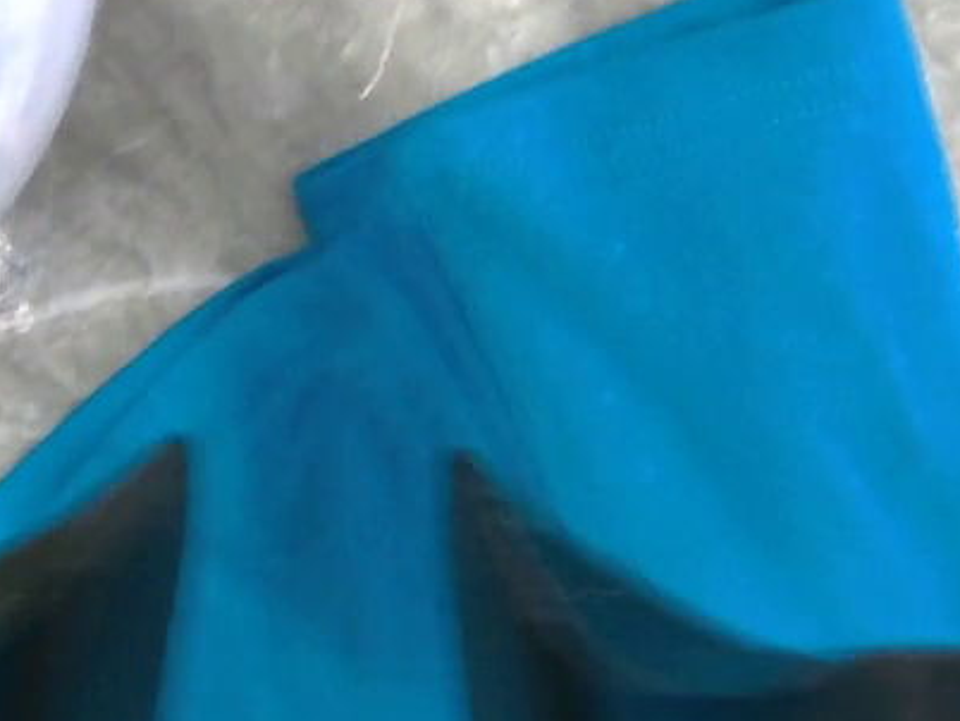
the cloth at <653, 275> depth (from camera): 7 inches
the cloth at <653, 275> lateral side: right
